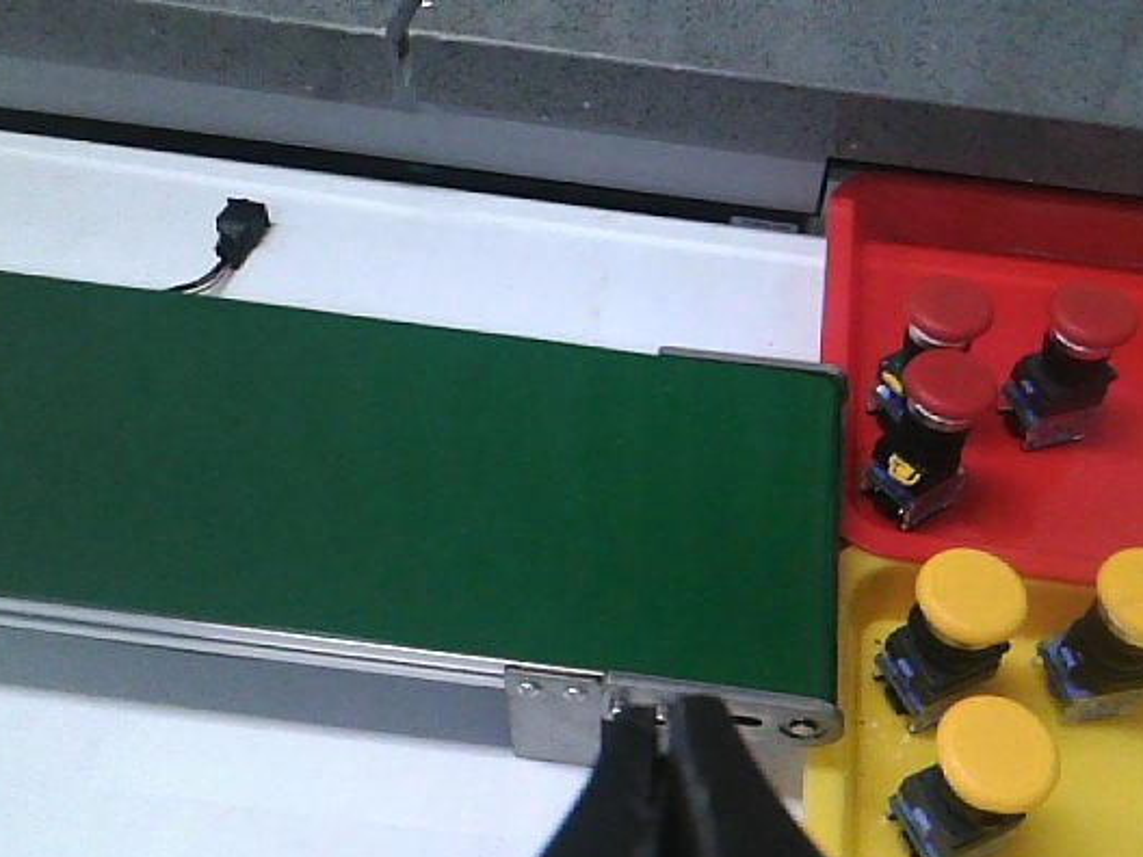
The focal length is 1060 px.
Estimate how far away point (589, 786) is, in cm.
9.4
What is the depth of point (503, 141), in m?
0.587
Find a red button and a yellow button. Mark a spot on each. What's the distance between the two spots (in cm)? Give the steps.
Red button: pixel (951, 308), depth ≈ 45.5 cm
Yellow button: pixel (999, 756), depth ≈ 33.3 cm
Offset across the image ≈ 16.2 cm
Depth offset = 45.5 − 33.3 = 12.2 cm
Total distance = √(offset across the image² + depth offset²) = √(16.2² + 12.2²) = 20.3 cm
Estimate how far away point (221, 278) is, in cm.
55.5
